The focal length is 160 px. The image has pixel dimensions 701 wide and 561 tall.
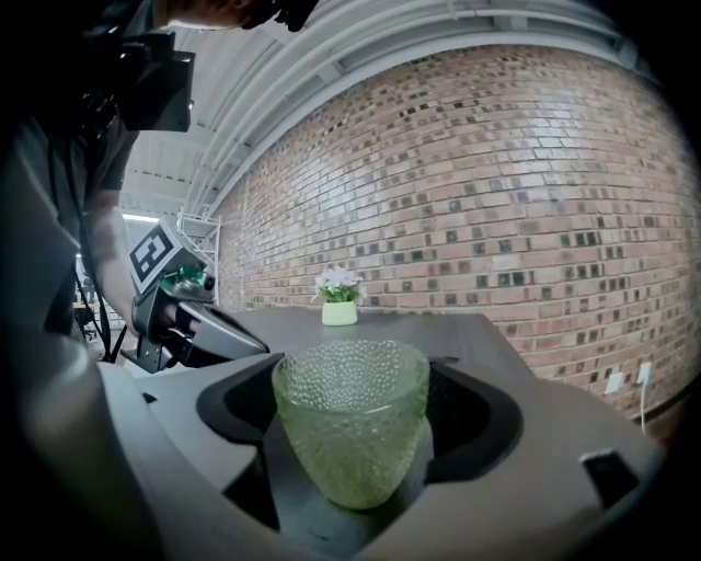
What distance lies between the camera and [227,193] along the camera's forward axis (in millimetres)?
2062

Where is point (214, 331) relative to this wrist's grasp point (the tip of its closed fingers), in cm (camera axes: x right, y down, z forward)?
(-12.8, 0.2, 2.5)

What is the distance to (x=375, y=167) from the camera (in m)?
0.749

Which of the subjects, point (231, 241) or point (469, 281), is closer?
point (469, 281)

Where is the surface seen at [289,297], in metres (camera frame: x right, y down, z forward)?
(-0.416, 0.146, 1.088)

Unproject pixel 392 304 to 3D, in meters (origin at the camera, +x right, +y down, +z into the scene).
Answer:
(0.184, 0.122, 0.703)

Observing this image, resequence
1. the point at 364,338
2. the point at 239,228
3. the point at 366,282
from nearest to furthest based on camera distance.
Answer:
the point at 364,338, the point at 366,282, the point at 239,228

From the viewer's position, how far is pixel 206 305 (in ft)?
0.549

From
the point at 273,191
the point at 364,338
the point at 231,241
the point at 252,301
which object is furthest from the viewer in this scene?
the point at 231,241

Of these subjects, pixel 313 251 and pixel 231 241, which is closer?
pixel 313 251

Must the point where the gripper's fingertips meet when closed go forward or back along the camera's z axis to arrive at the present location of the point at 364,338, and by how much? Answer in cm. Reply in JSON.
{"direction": "forward", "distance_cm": 29.6}

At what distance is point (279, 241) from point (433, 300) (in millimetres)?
1080

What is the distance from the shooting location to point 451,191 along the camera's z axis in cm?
56.4

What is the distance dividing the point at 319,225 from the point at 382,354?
36.74 inches

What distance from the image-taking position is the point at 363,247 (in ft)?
2.575

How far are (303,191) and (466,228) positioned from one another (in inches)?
38.92

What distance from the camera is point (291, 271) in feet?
3.540

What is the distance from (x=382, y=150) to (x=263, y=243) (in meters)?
1.139

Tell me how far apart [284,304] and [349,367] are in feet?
3.700

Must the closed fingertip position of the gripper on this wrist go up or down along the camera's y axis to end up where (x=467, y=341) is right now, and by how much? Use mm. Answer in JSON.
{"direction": "down", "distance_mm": 87}

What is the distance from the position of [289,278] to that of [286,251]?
0.651 feet

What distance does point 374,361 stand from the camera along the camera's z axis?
107mm

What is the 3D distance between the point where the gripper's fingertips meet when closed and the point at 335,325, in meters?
0.457

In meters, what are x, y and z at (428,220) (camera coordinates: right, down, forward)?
(0.320, -0.226, 0.620)

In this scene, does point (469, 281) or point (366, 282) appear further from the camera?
point (366, 282)

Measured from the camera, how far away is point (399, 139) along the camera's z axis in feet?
2.212

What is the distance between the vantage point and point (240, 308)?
1.584 metres
